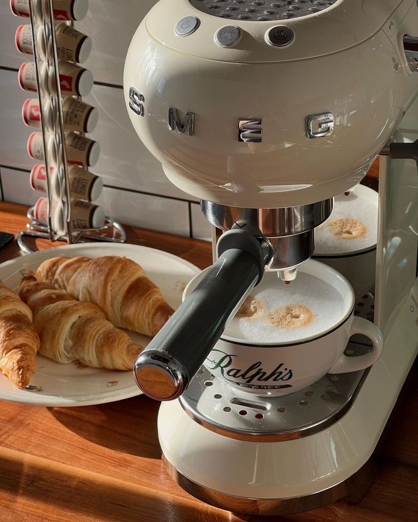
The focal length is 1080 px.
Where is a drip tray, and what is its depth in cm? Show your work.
Pixel: (272, 411)
Endpoints: (189, 414), (354, 395)
Size in pixels = sqrt((354 - 189)^2 + (414 - 395)^2) = 166 px
Real size ≈ 10.7 cm
Depth = focal length * real size / size in pixels = 1080 * 10.7 / 166 = 69.6 cm
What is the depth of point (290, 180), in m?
0.571
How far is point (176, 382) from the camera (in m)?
0.529
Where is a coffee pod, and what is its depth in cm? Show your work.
Pixel: (72, 43)
Endpoints: (57, 25), (85, 60)
Size in pixels = sqrt((85 - 57)^2 + (60 - 25)^2) = 45 px
Real size ≈ 3.9 cm
Depth = focal length * real size / size in pixels = 1080 * 3.9 / 45 = 93.6 cm
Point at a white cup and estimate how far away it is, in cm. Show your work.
Pixel: (297, 353)
Endpoints: (210, 370), (373, 324)
Size in pixels = sqrt((373 - 210)^2 + (370 - 324)^2) = 169 px
Real size ≈ 10.5 cm
Depth = focal length * real size / size in pixels = 1080 * 10.5 / 169 = 67.1 cm
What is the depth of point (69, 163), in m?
0.989
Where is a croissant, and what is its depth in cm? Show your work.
Pixel: (111, 290)
Endpoints: (46, 260), (169, 316)
Size in pixels = sqrt((169 - 46)^2 + (316 - 260)^2) = 135 px
Real size ≈ 11.0 cm
Depth = focal length * real size / size in pixels = 1080 * 11.0 / 135 = 88.0 cm
